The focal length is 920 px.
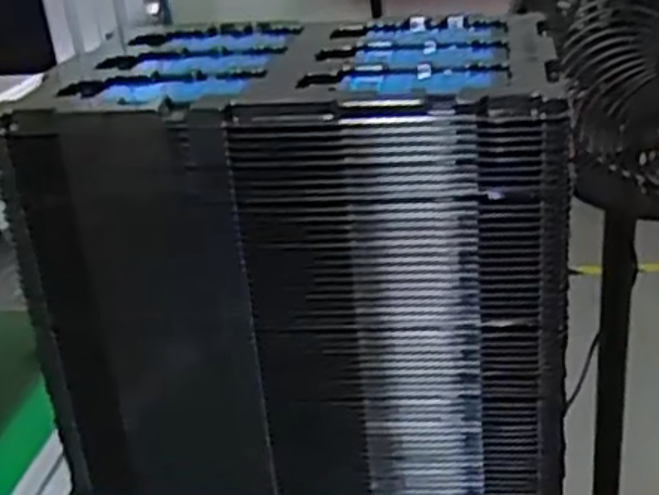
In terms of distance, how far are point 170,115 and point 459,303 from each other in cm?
19.9

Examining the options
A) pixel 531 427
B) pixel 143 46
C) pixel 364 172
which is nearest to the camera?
pixel 364 172

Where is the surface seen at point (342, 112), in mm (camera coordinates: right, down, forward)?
(7, -74, 507)

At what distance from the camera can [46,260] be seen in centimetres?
57.0

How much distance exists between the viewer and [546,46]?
1.914 feet

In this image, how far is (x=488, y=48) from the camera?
601 millimetres

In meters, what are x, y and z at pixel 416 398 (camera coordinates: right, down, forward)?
(0.056, 0.096, 0.582)

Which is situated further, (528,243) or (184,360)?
(184,360)

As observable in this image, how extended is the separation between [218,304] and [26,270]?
0.12 metres

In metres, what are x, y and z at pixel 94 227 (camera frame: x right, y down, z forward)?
(-0.138, -0.012, 0.558)

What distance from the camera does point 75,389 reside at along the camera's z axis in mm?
598

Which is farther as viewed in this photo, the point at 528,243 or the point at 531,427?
the point at 531,427

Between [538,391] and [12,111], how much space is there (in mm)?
352

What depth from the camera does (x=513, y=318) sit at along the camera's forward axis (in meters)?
0.54

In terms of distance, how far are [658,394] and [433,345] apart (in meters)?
1.65

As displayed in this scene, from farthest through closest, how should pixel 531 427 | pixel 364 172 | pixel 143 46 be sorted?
pixel 143 46 > pixel 531 427 > pixel 364 172

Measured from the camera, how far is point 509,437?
57.6 cm

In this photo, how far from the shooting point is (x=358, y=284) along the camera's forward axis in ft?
1.82

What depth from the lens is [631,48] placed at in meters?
0.81

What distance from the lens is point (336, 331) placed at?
569mm

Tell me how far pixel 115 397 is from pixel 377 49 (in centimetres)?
28.4

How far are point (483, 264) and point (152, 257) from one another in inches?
7.74

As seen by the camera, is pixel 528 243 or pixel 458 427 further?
pixel 458 427
